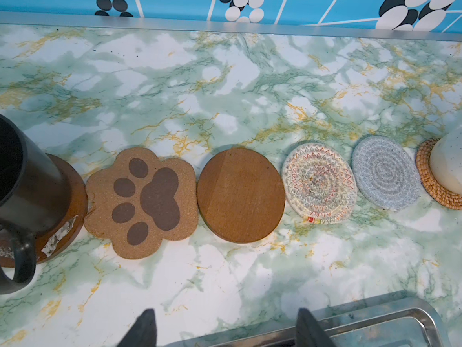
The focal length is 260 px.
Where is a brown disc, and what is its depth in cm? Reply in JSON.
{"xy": [241, 189], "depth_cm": 32.1}
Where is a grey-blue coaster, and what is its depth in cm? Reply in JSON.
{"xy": [385, 171], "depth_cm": 37.5}
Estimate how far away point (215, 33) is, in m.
0.40
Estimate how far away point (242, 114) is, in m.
0.37
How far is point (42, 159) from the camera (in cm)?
21.7
